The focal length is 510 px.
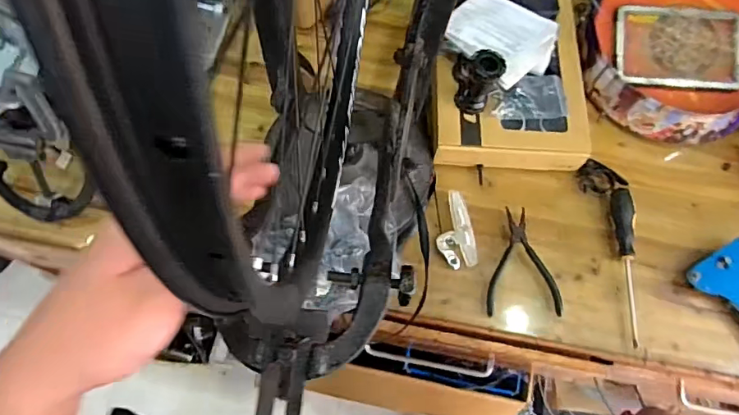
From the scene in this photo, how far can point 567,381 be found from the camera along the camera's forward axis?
1.036 m

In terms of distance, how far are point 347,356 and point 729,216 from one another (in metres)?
0.721

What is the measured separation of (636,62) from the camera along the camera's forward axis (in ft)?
2.557

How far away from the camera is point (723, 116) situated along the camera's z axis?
73.7 cm

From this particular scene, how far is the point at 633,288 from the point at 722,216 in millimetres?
203

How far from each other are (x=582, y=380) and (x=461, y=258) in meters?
0.515

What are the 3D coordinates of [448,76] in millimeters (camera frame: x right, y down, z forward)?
(118, -195, 754)

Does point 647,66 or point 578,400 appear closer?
point 647,66

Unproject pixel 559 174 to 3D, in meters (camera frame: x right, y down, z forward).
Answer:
(0.282, -0.049, 0.752)

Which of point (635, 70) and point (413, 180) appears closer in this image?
point (413, 180)

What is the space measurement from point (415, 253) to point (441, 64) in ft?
0.966

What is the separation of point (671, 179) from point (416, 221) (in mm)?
429

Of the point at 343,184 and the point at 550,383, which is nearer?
the point at 343,184

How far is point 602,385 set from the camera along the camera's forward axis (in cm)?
100.1

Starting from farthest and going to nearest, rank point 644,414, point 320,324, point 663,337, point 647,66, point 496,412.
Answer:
point 496,412
point 647,66
point 663,337
point 644,414
point 320,324

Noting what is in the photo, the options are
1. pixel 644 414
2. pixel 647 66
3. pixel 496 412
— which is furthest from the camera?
pixel 496 412

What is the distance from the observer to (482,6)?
0.746 meters

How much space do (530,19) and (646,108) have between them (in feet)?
0.722

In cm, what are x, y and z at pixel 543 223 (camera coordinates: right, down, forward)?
(25.4, 2.3, 73.9)

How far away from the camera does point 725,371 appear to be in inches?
27.93

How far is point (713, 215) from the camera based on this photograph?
0.770 metres

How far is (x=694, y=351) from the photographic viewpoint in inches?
27.41

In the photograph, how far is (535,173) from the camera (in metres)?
0.749
